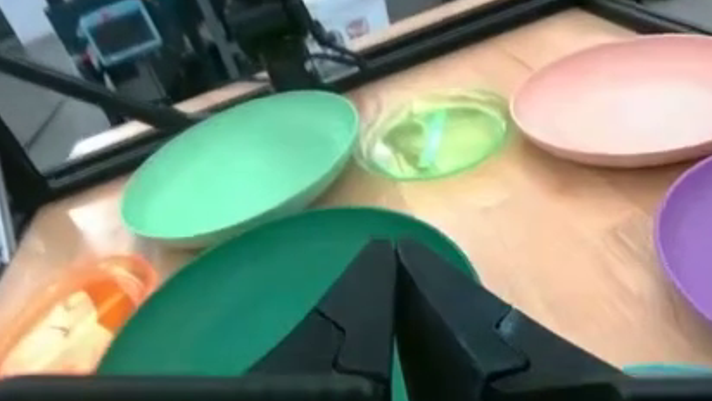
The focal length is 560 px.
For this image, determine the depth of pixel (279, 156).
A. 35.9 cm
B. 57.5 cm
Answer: B
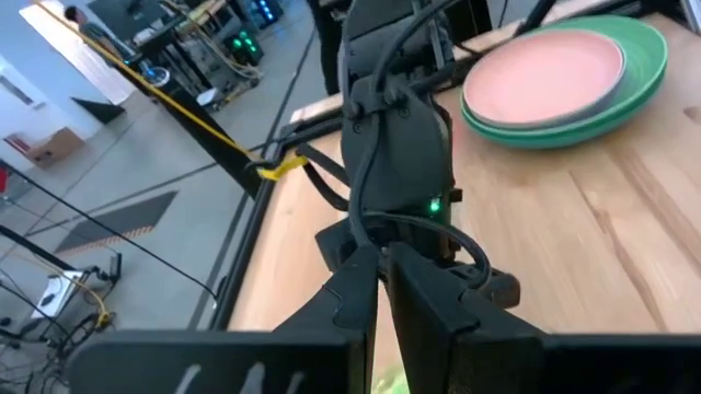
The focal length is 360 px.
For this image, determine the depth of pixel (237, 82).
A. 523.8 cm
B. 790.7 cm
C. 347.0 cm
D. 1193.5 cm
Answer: A
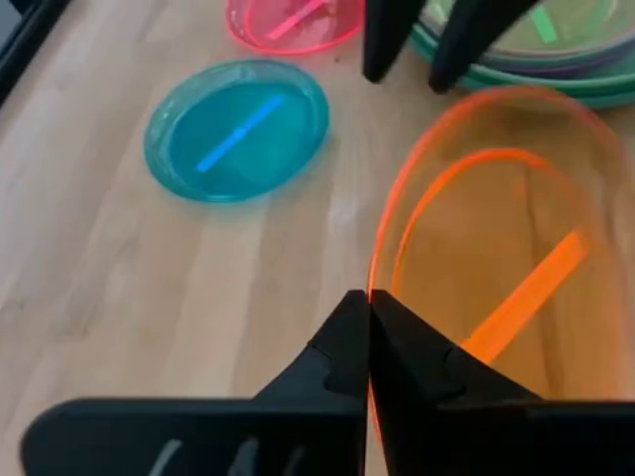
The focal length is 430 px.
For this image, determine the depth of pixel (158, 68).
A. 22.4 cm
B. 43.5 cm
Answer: B
